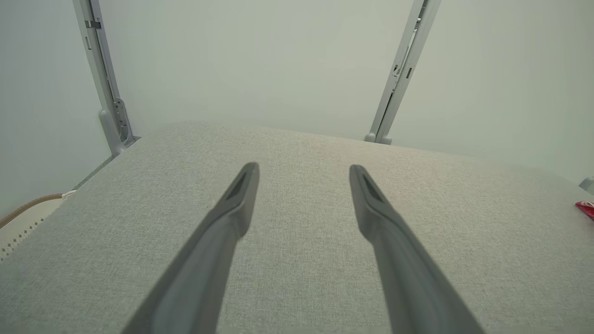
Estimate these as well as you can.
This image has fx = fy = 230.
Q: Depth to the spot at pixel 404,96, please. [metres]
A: 0.816
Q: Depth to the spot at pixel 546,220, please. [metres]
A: 0.369
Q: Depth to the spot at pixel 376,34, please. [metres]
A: 0.707
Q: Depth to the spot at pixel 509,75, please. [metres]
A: 0.748
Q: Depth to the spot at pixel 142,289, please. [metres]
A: 0.209
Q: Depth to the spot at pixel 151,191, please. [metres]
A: 0.310
